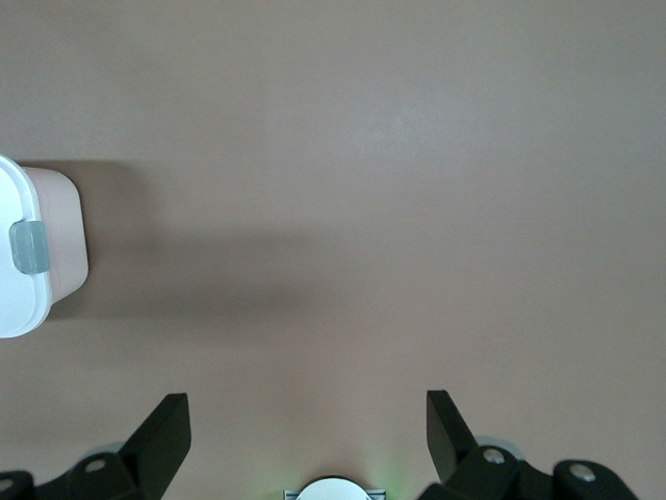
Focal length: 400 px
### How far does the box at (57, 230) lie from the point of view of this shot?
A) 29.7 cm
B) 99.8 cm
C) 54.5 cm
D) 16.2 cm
C

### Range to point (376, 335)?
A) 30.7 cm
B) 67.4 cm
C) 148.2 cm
B

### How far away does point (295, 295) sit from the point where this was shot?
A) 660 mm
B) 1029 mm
A

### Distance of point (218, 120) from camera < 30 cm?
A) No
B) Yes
A

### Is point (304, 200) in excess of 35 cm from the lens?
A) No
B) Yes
B

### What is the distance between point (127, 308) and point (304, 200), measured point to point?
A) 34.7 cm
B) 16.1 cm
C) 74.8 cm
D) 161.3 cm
A

